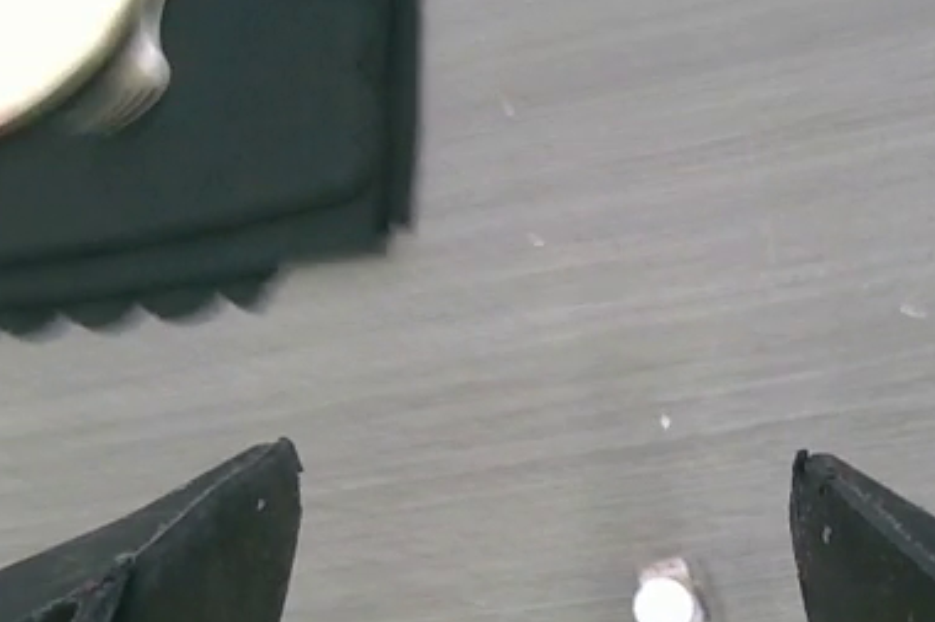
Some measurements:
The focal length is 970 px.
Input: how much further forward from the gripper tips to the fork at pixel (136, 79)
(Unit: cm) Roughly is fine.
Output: 30 centimeters
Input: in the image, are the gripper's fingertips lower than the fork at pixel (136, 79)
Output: yes
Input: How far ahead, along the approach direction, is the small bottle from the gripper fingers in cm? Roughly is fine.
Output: 4 centimeters
